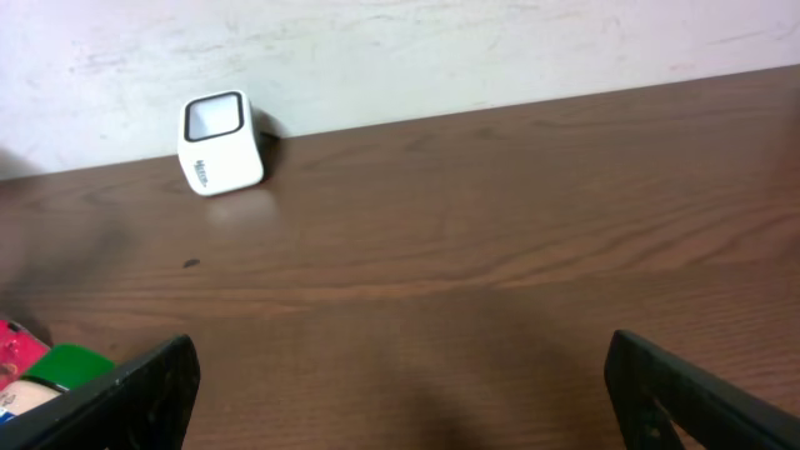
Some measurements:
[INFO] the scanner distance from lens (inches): 18.1
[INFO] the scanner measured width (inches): 3.5
